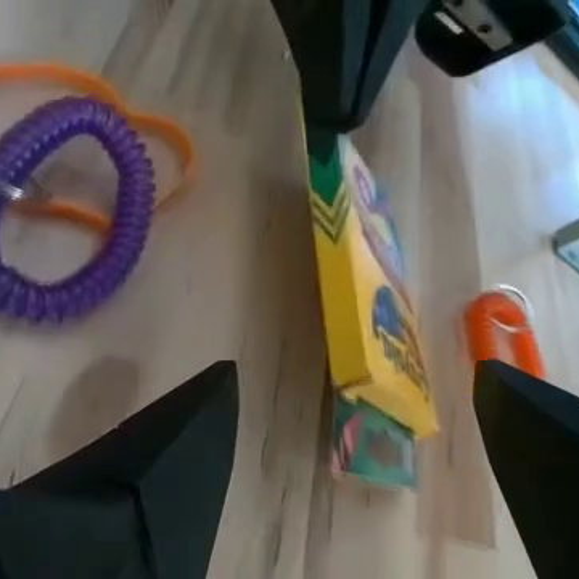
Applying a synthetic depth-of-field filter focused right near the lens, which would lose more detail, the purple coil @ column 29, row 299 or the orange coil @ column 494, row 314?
the orange coil
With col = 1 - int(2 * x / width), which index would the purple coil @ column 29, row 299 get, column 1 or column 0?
column 1
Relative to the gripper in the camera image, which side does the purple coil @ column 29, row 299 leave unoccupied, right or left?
right
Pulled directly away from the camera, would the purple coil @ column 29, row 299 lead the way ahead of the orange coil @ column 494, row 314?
no
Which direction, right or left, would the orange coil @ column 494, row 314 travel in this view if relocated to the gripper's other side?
left
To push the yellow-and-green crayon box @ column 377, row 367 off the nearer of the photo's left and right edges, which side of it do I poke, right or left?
left
